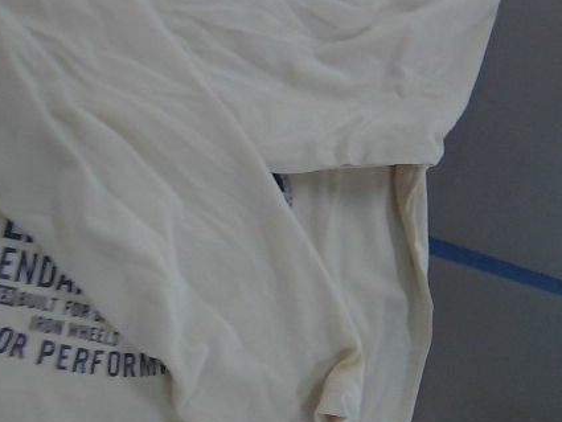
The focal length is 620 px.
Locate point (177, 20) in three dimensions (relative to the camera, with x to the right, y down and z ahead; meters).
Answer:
(-0.045, -0.083, 0.269)

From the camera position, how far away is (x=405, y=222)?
335 millimetres

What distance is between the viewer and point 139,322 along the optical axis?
254 mm

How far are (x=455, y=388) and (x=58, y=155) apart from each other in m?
0.255

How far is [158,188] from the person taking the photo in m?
0.256

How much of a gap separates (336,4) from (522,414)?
26.8cm

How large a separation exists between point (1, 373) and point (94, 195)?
0.083m

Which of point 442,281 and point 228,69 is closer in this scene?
point 228,69

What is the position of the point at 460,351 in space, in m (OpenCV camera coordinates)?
(0.103, 0.080, 0.359)

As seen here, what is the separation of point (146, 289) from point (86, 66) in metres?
0.093

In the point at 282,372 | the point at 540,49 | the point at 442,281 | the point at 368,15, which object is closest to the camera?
the point at 282,372

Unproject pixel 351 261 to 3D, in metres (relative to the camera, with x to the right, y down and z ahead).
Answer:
(0.036, 0.026, 0.317)

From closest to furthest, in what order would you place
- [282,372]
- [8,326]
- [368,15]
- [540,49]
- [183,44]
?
[8,326], [183,44], [282,372], [368,15], [540,49]

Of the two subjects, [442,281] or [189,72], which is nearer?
[189,72]

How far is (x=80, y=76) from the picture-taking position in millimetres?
239

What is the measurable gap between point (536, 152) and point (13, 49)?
307 mm

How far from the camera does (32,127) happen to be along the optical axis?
22.4cm

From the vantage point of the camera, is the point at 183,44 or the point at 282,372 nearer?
the point at 183,44

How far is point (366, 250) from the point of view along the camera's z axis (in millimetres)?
323

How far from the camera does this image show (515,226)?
38.2 centimetres

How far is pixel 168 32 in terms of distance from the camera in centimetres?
26.1

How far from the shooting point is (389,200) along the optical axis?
0.331 m

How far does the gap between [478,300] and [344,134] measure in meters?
0.137
